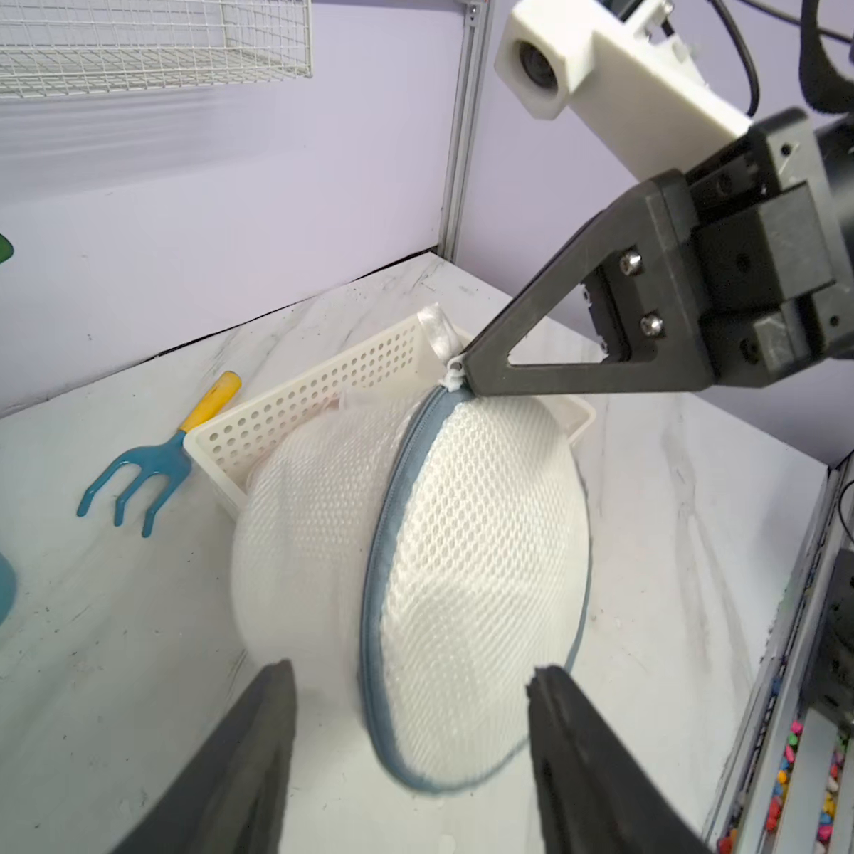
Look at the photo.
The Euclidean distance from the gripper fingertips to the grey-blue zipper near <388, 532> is 6.7 centimetres.
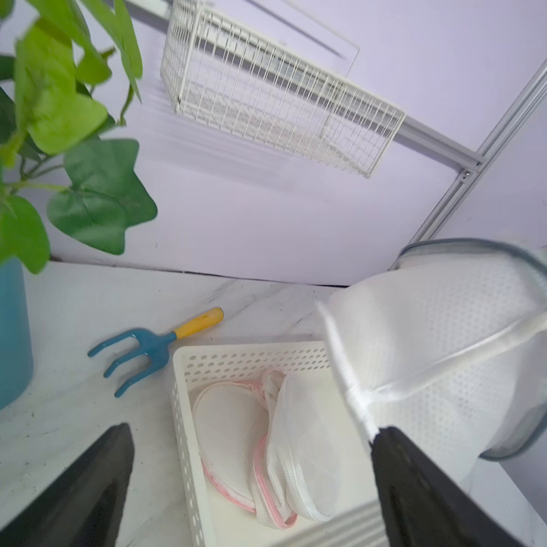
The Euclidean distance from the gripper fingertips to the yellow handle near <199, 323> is 42.2 centimetres.
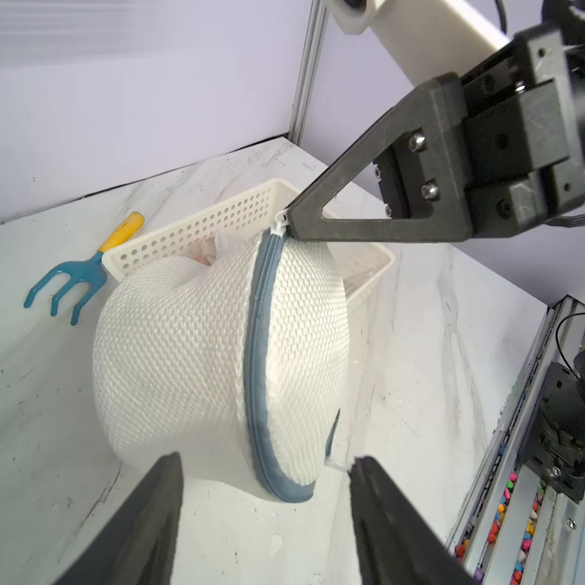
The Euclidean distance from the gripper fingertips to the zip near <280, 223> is 10.3 centimetres.
